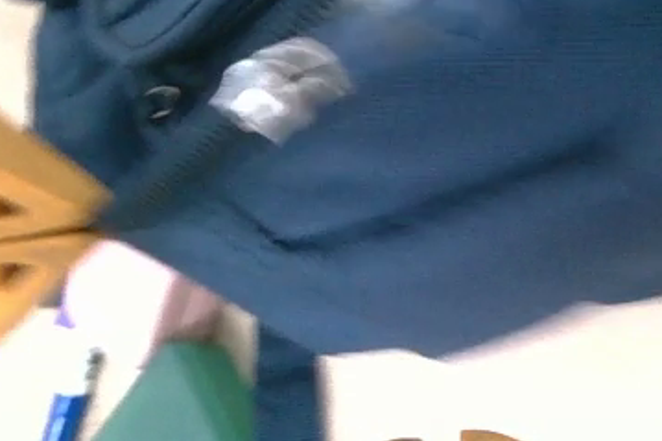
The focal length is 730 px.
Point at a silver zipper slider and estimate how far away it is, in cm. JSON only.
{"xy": [273, 93], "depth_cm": 11.2}
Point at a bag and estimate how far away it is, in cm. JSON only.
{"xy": [487, 13], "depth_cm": 10.8}
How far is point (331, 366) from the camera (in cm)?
25.9
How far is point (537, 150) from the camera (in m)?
0.12
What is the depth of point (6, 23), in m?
0.46
